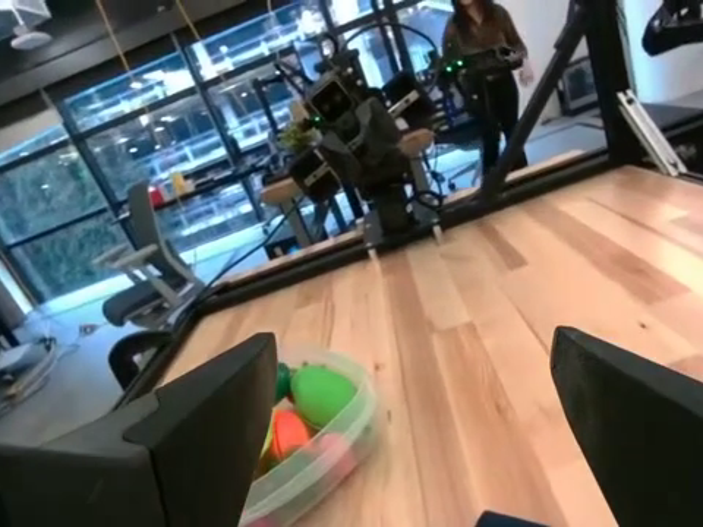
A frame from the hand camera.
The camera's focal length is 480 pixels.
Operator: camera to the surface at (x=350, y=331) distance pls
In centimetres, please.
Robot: 55.4 cm
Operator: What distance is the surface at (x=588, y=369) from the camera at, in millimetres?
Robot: 88 mm
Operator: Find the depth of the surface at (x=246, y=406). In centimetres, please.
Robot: 8.7 cm
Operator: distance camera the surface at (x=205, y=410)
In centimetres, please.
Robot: 7.2 cm
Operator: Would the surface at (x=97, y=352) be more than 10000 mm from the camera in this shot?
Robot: no
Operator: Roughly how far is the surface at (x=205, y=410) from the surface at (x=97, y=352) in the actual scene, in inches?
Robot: 173.1 in
